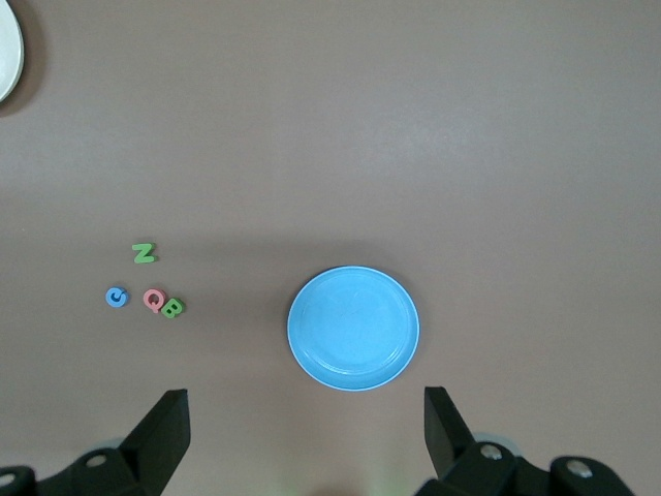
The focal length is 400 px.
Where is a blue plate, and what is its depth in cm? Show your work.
Location: (354, 324)
Edges: (288, 328), (418, 328)
Apparent size = 418 − 288 = 130 px
True size ≈ 19.6 cm
Depth = focal length × true size / apparent size = 400 × 19.6 / 130 = 60.3 cm
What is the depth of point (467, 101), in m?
0.562
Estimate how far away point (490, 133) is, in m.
0.567
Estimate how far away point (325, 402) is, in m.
0.647
